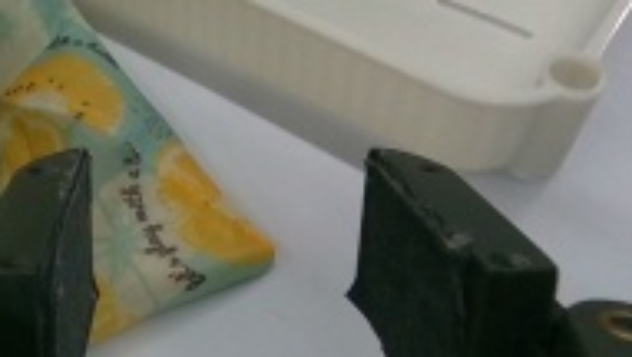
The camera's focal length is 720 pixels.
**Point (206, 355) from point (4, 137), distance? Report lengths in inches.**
Approximately 3.3 in

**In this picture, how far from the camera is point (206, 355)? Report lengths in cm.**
Approximately 19.2 cm

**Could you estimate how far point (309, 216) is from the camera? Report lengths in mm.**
Approximately 220 mm

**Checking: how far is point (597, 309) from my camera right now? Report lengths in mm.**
Approximately 80 mm

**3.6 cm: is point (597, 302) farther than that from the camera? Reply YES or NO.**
YES

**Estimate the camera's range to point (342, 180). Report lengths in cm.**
Approximately 22.8 cm

